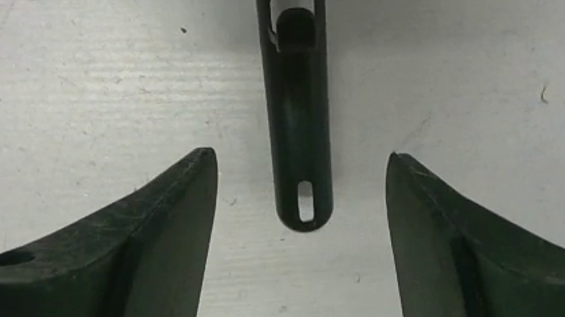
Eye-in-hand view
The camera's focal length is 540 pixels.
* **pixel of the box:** not in frame
* **black slotted plastic scoop (x, y):** (292,99)
